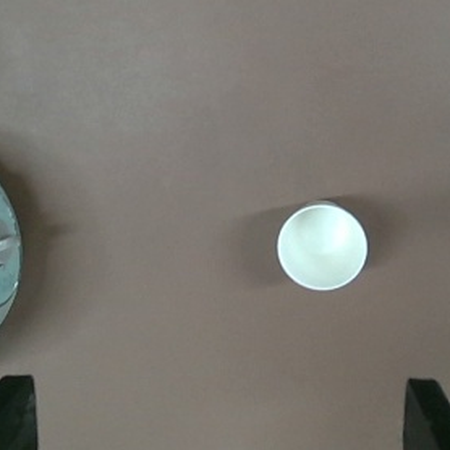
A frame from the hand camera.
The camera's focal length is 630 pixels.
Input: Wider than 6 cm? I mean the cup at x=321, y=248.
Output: yes
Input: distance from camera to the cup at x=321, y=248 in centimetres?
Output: 55 cm
